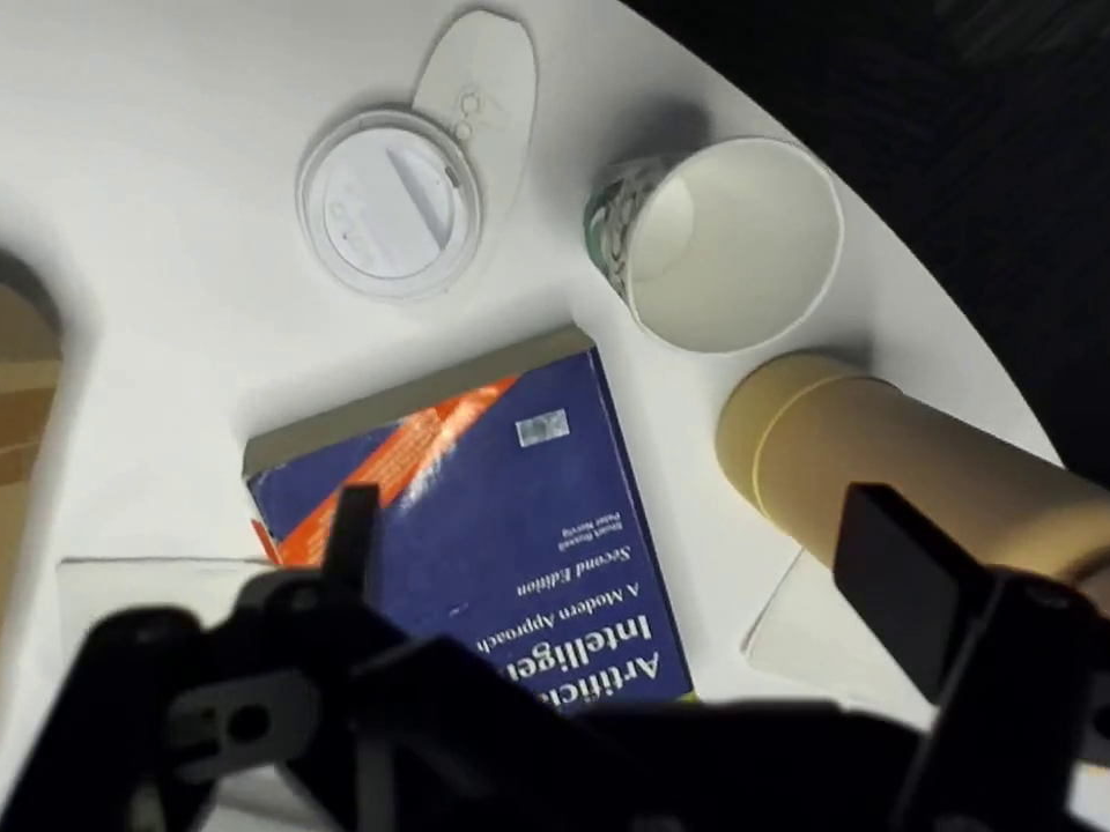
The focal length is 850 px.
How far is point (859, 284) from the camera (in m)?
0.48
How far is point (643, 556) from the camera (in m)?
0.46
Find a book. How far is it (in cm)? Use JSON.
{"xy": [515, 570], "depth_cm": 44.8}
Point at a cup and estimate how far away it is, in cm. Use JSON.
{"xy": [715, 229], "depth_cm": 41.2}
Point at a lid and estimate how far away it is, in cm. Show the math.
Position in the image: (391, 198)
Endpoints: (324, 138), (459, 273)
Apparent span = √((459 − 324)² + (273 − 138)²) = 191 px
Actual span ≈ 9.2 cm
Distance from the camera = focal length × actual span / apparent span = 850 × 9.2 / 191 = 40.9 cm
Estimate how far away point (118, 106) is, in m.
0.39
